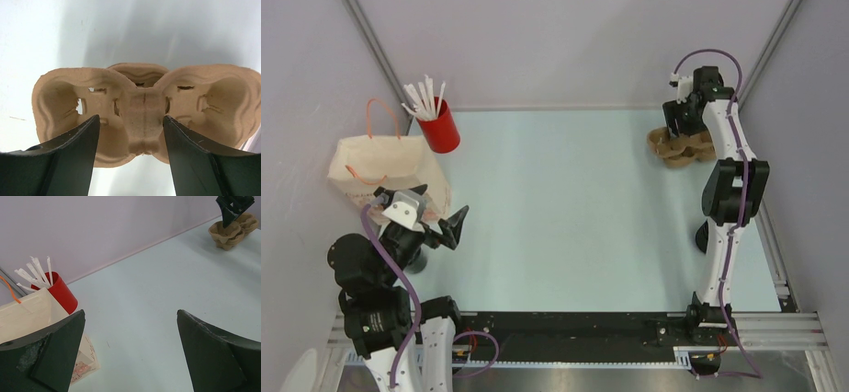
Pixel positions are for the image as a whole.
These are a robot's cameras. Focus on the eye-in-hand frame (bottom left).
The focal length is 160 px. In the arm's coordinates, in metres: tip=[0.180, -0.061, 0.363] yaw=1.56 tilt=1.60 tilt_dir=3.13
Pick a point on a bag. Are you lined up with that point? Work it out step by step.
Bag: at (28, 314)
Going straight down, the gripper lands at: (159, 390)
Error right in the picture ≈ -0.272 m
Error up in the picture ≈ 0.125 m
Picture right, in the arm's axes = (cos(yaw), sin(yaw)) = (cos(1.56), sin(1.56)) = (0.011, 1.000)
Picture up, in the arm's axes = (-sin(yaw), cos(yaw)) = (-1.000, 0.011)
Move = error right × picture right + error up × picture up = -0.272 × (0.011, 1.000) + 0.125 × (-1.000, 0.011) = (-0.128, -0.271) m
New position = tip + move = (0.180, -0.061) + (-0.128, -0.271) = (0.052, -0.332) m
Length of the move = √((-0.128)² + (-0.271)²) = 0.300 m
Lined up (within 0.02 m)? 0.300 ≥ 0.02, so no
